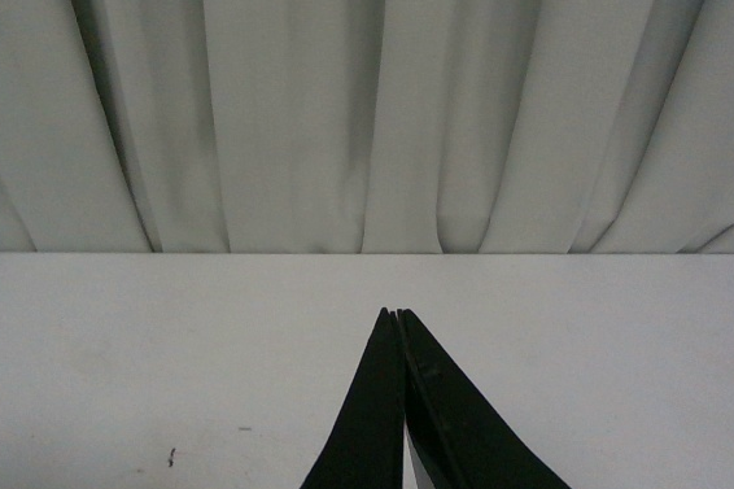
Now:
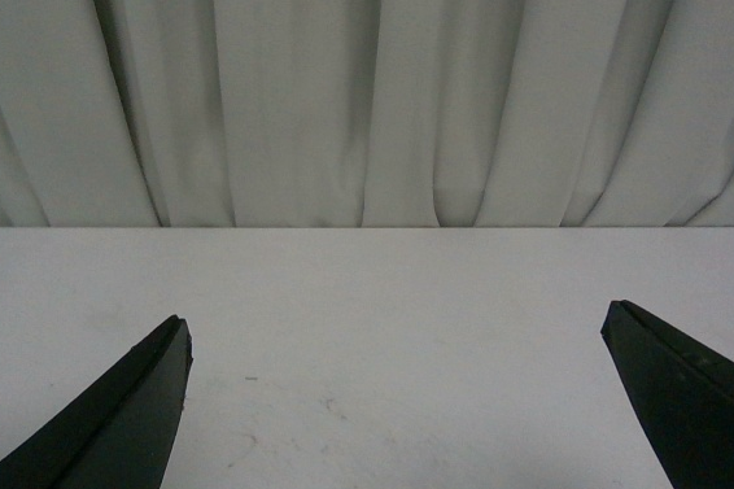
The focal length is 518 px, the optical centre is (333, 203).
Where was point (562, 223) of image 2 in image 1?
[570, 250]
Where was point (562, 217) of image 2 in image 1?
[571, 244]
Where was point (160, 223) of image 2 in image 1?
[151, 249]
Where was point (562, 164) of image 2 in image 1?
[573, 191]
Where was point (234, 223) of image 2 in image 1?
[228, 249]
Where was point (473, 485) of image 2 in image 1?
out of view
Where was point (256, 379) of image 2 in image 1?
[249, 429]
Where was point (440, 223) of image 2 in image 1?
[443, 250]
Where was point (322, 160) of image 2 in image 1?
[320, 185]
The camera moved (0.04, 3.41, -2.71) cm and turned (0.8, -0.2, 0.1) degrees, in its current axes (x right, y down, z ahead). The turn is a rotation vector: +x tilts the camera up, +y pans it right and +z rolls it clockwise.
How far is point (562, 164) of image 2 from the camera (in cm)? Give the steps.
Same point in image 1: (573, 191)
Lens distortion: small
Without the rotation = (573, 191) rotated by (-0.8, 0.2, -0.1) degrees = (575, 198)
Shift in y = 198 − 164 = 34 px
Pixels from centre = 198 − 203 = -5 px
Depth = (focal length × move down − pixels from centre × move ahead) ÷ shift = (518 × 3.41 − (-5) × (-2.71)) ÷ 34 = (1766.38 − 13.55) ÷ 34 = 1752.83 ÷ 34 = 51.6 cm
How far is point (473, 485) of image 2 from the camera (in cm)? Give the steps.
Same point in image 1: out of view, so can't triangulate
Estimated depth ≈ 33.2 cm
